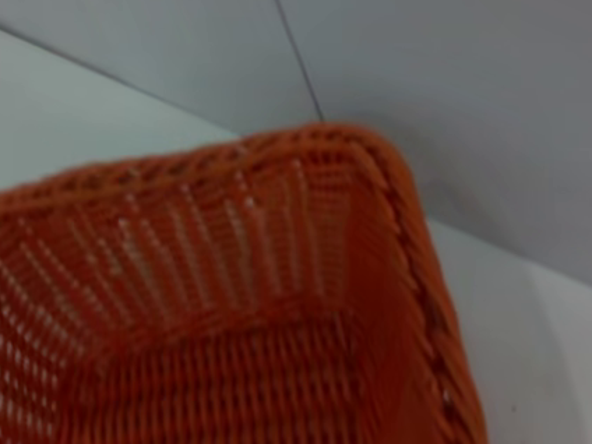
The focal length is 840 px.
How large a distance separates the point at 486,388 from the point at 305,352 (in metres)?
0.093

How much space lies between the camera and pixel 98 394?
0.454m

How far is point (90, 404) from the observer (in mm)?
451

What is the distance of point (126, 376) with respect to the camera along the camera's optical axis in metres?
0.457

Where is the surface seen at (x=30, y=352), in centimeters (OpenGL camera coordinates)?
(-13.7, -6.7, -43.5)

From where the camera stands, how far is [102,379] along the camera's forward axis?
46.0 centimetres

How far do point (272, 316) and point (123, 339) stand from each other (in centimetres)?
8.4

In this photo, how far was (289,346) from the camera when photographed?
44.1 cm

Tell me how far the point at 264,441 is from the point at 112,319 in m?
0.107

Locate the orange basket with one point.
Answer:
(198, 285)

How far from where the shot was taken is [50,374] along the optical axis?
1.470ft

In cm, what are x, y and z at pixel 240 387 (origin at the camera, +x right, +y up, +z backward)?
(-2.8, -8.5, -43.5)

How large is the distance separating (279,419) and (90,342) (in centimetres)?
11.7

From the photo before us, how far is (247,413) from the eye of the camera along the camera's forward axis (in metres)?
0.424

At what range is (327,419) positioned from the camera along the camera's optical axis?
0.411 meters
